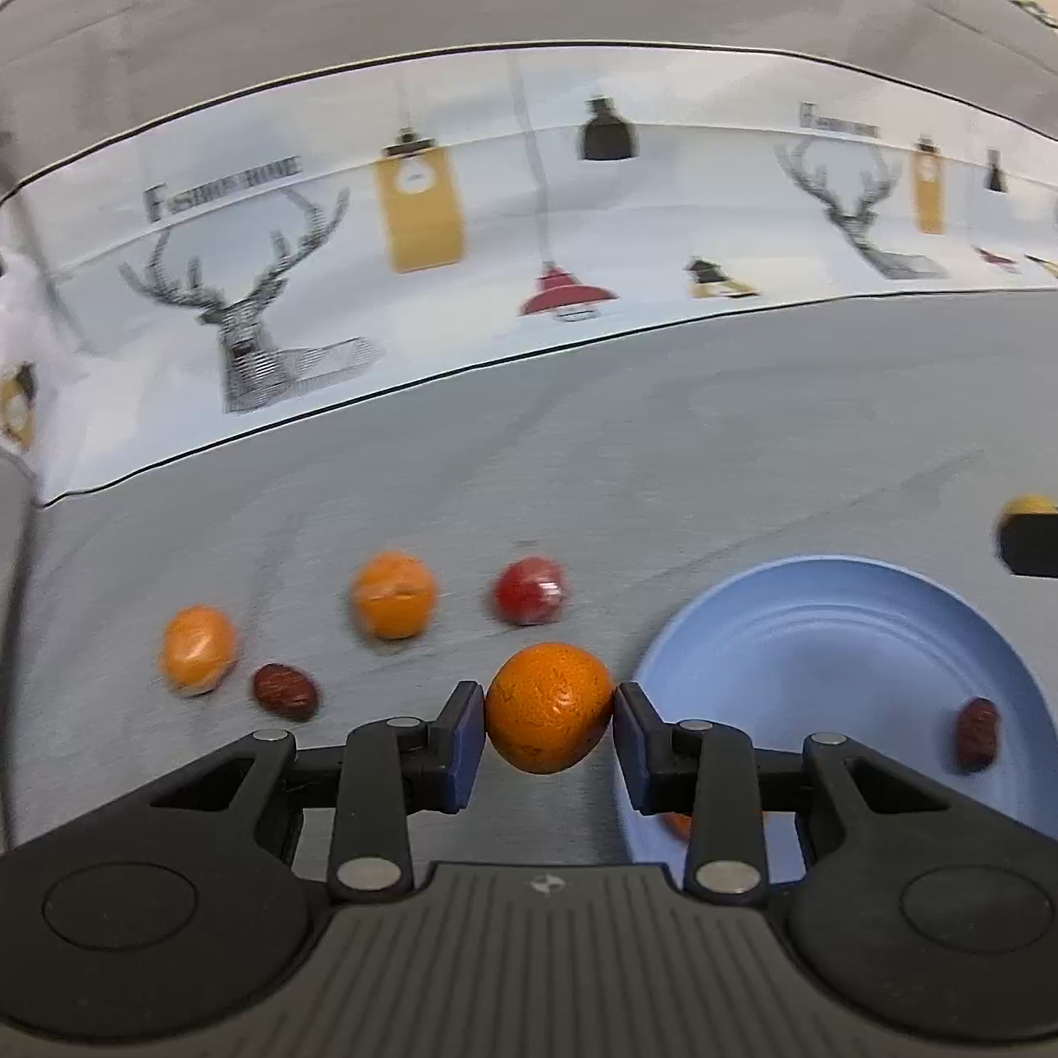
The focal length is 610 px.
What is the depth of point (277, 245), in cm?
40.9
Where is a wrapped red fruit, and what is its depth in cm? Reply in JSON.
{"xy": [530, 589], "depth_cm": 26.5}
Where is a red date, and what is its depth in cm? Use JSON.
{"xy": [977, 733], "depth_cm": 20.4}
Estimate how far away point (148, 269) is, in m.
0.37
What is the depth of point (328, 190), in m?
0.41
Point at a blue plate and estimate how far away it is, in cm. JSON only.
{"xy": [858, 607], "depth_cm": 25.8}
